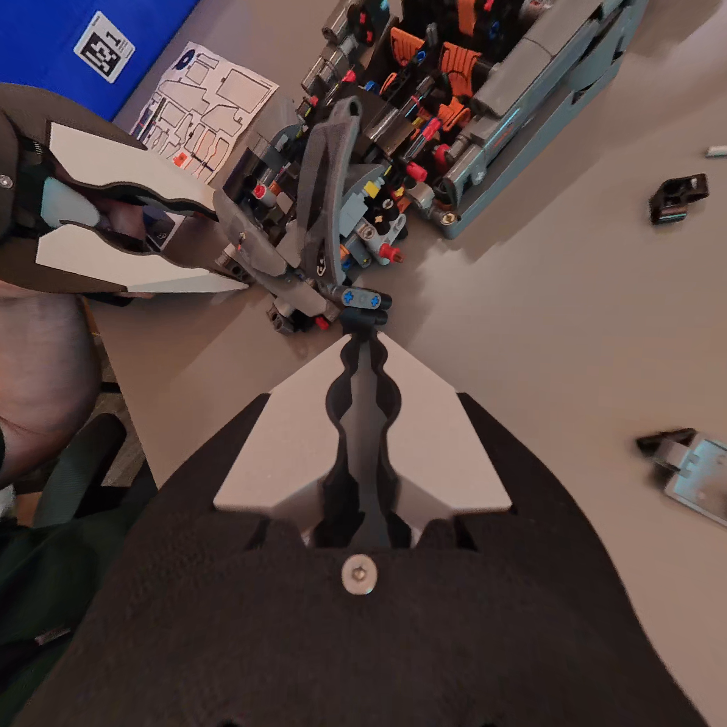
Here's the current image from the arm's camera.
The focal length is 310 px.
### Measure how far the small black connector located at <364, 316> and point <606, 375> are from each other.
101 millimetres.

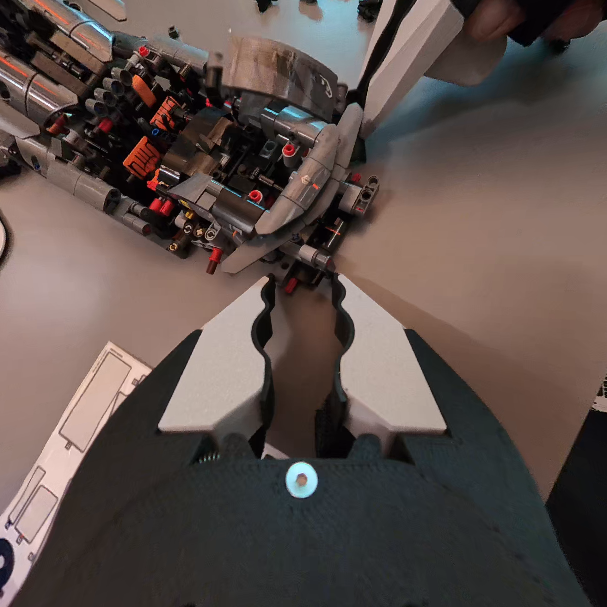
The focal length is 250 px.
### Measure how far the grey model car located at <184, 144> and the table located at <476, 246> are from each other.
174 millimetres.

